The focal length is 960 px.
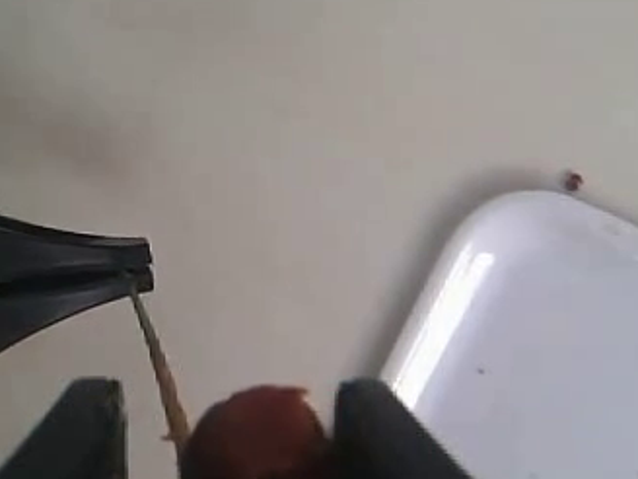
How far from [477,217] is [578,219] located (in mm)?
33

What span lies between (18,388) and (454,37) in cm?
27.8

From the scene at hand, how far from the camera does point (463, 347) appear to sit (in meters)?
0.322

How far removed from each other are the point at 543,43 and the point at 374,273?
0.099 m

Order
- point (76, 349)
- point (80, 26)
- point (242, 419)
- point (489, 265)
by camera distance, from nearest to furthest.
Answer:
point (242, 419), point (489, 265), point (76, 349), point (80, 26)

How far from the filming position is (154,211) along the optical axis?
436mm

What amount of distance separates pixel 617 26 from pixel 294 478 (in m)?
0.247

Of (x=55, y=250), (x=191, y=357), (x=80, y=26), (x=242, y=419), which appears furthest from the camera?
(x=80, y=26)

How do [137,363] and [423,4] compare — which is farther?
[137,363]

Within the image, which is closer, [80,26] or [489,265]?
[489,265]

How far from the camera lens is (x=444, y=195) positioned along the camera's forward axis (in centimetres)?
34.1

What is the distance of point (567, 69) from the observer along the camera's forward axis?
321 mm

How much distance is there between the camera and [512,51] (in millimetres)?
335

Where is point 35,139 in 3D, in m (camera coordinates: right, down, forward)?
(-0.154, -0.054, 0.509)

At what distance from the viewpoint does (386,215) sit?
0.354 metres

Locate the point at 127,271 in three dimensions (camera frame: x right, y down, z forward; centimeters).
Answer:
(-5.4, 0.9, 26.9)

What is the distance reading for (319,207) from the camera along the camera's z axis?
1.229 ft

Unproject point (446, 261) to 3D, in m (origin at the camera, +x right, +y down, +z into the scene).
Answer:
(0.042, 0.007, 0.325)

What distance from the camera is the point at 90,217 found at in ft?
1.526

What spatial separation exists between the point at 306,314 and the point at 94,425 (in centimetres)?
26.9

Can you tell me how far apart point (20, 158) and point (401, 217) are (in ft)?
0.844

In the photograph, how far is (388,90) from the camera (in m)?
0.365

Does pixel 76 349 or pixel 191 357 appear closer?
pixel 191 357
